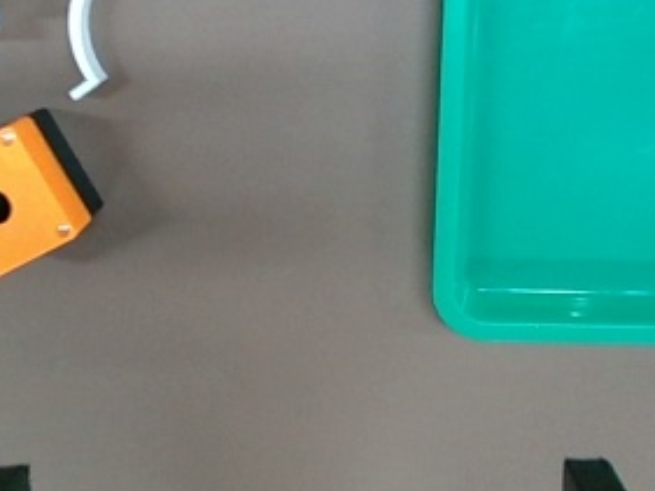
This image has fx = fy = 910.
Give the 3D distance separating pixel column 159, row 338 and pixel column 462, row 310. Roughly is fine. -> ~0.21m
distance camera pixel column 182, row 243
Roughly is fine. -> I'd estimate 0.61m.
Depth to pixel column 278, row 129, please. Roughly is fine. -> About 0.58m.
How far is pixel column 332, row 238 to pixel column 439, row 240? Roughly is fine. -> 0.07m or so.
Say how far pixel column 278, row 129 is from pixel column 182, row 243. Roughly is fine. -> That's roughly 0.10m.
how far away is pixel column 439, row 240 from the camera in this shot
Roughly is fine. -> About 0.58m from the camera.
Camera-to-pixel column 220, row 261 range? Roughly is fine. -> It's about 0.62m away.
